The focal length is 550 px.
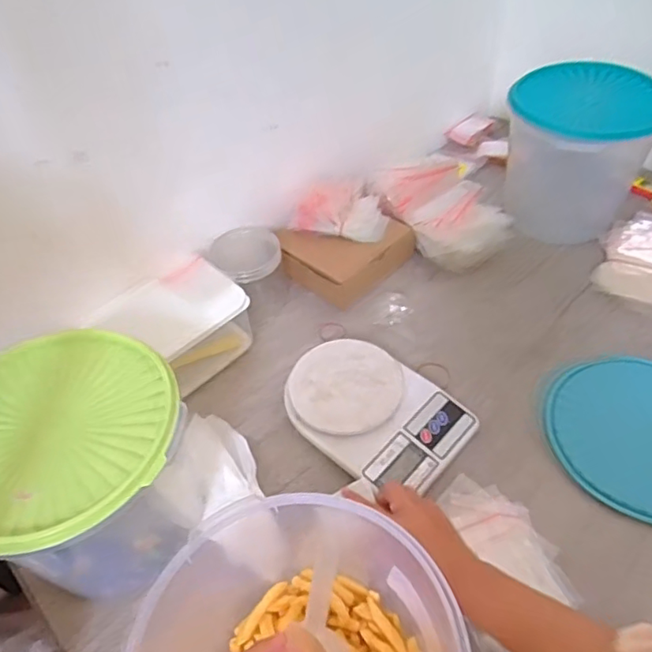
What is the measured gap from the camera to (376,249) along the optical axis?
0.79 meters

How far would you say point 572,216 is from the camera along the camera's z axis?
89.7 centimetres

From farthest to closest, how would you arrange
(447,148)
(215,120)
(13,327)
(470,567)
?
(447,148) > (215,120) > (13,327) > (470,567)

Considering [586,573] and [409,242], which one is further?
[409,242]

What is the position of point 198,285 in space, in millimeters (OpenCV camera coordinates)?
(-162, -52, 696)

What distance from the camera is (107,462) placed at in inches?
17.25

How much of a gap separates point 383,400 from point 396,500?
0.15m

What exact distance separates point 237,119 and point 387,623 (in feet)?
2.25

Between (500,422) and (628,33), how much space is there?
0.74m

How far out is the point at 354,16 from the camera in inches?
35.45

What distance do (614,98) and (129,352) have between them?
729 mm

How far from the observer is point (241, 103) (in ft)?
2.66

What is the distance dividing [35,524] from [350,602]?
0.26 meters

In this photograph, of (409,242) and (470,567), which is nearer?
(470,567)

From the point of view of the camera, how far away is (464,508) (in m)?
0.56

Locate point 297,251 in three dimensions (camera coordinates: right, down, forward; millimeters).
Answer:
(-41, -106, 773)

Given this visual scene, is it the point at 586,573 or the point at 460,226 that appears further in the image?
the point at 460,226

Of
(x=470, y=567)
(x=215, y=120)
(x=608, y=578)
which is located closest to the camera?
(x=470, y=567)

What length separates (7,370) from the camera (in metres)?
0.51

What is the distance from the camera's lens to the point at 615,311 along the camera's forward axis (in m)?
0.74

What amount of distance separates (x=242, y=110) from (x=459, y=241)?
1.239 ft

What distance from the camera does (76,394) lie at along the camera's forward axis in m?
0.49

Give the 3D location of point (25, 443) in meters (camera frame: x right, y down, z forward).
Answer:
(-0.256, 0.100, 0.466)
